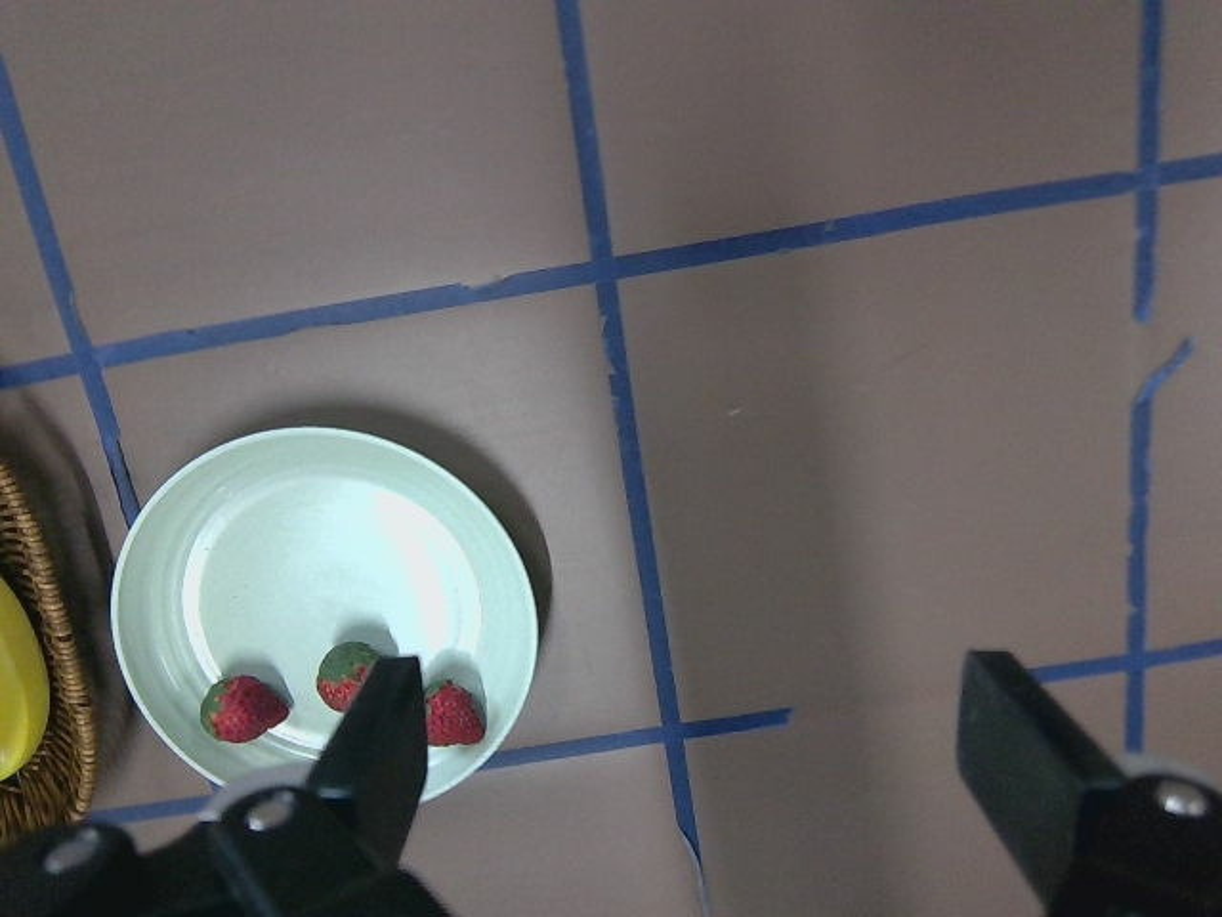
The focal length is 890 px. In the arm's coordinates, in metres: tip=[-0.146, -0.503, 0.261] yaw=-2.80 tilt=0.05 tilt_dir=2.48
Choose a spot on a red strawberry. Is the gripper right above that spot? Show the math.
Red strawberry: at (239, 707)
Spot straight below the gripper: (648, 402)
Gap right in the picture ≈ -0.196 m
Gap up in the picture ≈ -0.136 m
Picture right, in the arm's axes = (cos(yaw), sin(yaw)) = (cos(-2.80), sin(-2.80)) = (-0.942, -0.335)
Picture up, in the arm's axes = (-sin(yaw), cos(yaw)) = (0.335, -0.942)
Move = gap right * picture right + gap up * picture up = -0.196 * (-0.942, -0.335) + (-0.136) * (0.335, -0.942) = (0.139, 0.194) m
New position = tip + move = (-0.146, -0.503) + (0.139, 0.194) = (-0.007, -0.309) m
Length of the move = sqrt(0.139^2 + 0.194^2) = 0.239 m
Lined up (within 0.02 m)? 0.239 >= 0.02, so no
